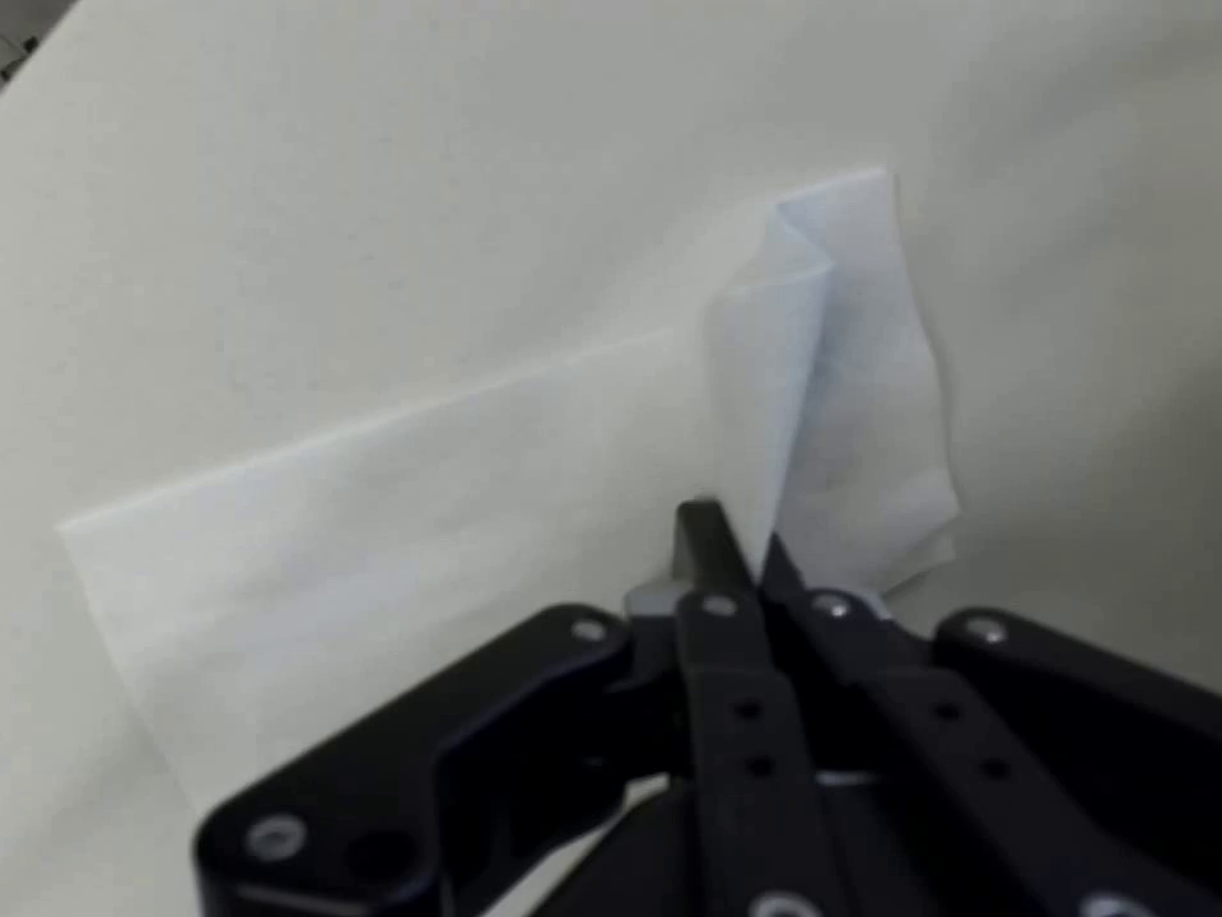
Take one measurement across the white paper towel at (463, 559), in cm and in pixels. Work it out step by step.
Actual size: about 17.1 cm
Opposite edges: (137, 706), (929, 350)
Size in the image = sqrt((929 - 137)^2 + (706 - 350)^2) = 868 px
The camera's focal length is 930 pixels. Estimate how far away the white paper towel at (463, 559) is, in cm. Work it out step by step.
Depth = focal length * actual size / size in the image = 930 * 17.1 / 868 = 18.3 cm
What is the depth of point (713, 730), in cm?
9.4
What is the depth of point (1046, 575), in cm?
20.2
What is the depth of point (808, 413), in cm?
18.3
